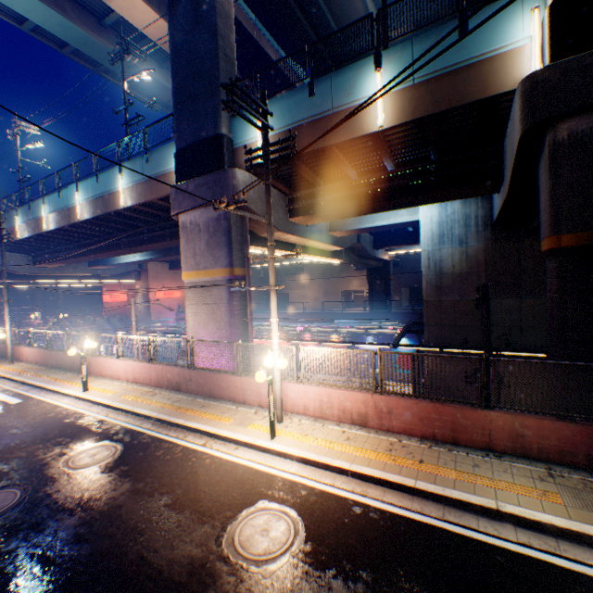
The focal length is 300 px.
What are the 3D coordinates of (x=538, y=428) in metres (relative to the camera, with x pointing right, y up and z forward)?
(5.30, -2.89, 6.49)

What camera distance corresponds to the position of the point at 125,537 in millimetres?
5277

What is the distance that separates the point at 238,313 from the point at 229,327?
73 centimetres

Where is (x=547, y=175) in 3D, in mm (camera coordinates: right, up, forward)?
(6455, 3114, 7637)

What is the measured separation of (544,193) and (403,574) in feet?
30.2

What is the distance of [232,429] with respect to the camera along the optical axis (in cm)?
877

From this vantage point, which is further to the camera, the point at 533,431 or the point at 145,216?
the point at 145,216

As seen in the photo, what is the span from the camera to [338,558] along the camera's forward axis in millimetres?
4684

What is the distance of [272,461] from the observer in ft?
24.2

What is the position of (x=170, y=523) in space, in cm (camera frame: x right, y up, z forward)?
(-237, -426, 555)

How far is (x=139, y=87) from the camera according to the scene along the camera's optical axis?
97.2 ft

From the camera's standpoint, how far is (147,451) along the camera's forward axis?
8156 millimetres

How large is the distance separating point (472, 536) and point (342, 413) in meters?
4.14

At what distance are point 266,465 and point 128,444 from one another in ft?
14.4

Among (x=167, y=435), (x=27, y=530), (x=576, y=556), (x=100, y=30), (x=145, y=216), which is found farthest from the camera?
(x=100, y=30)

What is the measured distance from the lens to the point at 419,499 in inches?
230

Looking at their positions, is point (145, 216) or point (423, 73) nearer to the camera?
point (423, 73)

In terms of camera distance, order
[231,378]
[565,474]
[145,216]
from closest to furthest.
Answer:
[565,474] → [231,378] → [145,216]

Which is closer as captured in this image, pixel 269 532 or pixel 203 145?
pixel 269 532

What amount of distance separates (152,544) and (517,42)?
1452 cm

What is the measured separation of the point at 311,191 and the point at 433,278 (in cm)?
886

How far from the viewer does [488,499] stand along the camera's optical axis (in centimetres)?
548

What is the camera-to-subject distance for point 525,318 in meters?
15.5
